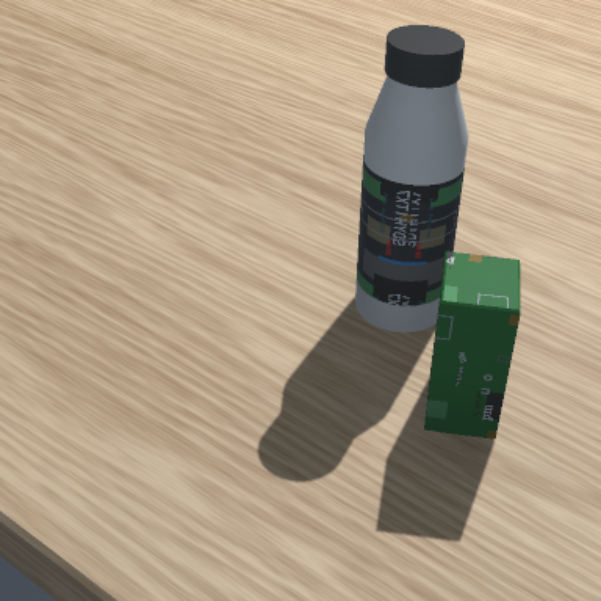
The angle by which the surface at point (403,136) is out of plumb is 18°.
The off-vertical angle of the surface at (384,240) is 0°.
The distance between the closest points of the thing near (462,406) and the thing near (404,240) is 3 centimeters.
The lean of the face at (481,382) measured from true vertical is 0°.
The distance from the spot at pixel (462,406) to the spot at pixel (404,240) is 7 centimeters.
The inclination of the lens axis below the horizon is 38°.
